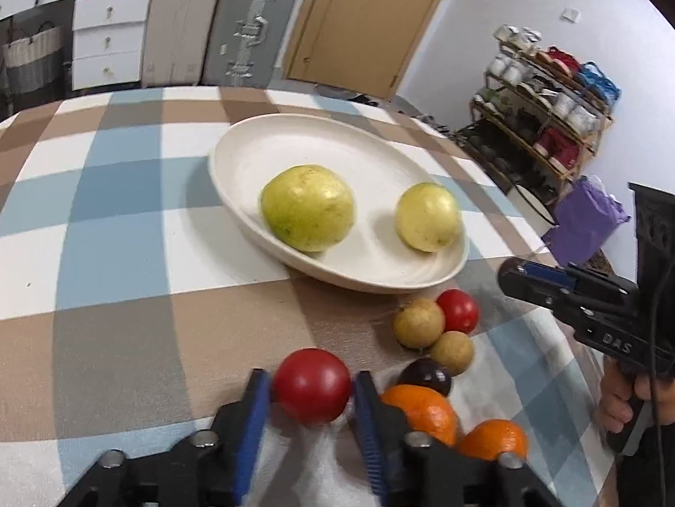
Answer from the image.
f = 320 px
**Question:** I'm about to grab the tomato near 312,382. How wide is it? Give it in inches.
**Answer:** 1.3 inches.

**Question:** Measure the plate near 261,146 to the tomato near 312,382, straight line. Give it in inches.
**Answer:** 10.1 inches.

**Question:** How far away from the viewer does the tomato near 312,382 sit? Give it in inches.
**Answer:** 5.0 inches.

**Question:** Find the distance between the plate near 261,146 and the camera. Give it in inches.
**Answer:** 11.5 inches.

